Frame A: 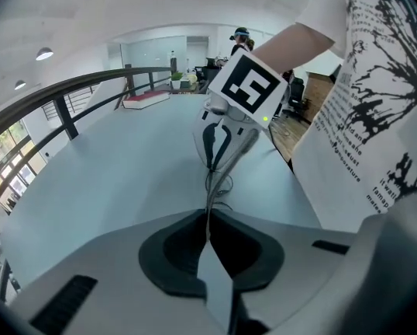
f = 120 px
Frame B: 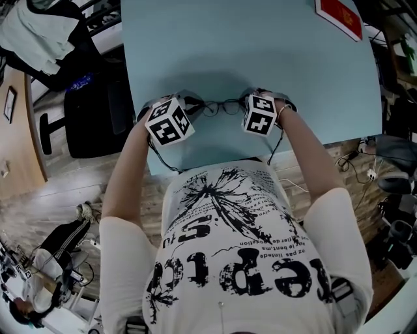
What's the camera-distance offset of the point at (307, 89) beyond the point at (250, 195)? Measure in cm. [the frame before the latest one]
approx. 221.1 cm

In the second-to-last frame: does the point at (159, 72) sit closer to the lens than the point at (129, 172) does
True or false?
false

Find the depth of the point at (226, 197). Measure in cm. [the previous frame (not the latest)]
approx. 20.5 cm

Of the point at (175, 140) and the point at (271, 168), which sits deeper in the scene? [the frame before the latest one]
the point at (175, 140)

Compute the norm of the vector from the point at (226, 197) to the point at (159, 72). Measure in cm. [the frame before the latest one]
approx. 227.5 cm

